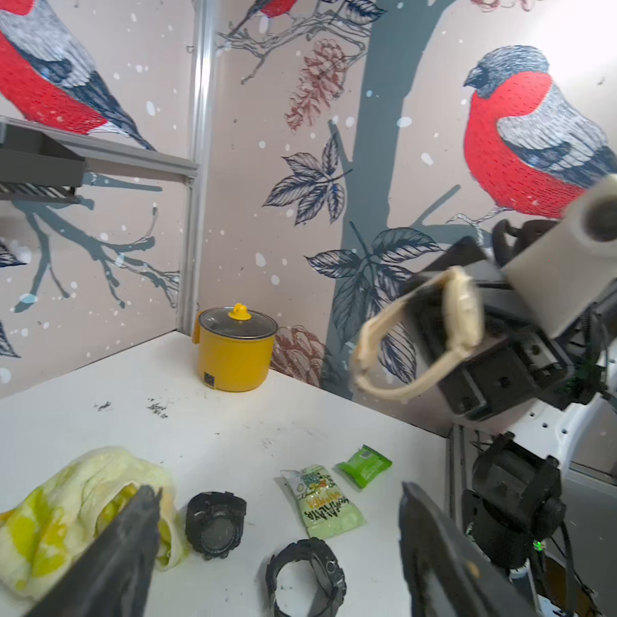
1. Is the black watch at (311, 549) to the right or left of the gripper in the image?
right
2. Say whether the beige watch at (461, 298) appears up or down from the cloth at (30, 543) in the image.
up
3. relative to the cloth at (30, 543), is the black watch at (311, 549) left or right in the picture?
right
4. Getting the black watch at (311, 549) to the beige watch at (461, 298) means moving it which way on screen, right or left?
right
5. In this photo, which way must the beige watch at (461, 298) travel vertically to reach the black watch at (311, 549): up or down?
down
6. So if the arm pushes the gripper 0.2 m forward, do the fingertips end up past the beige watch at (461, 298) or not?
yes
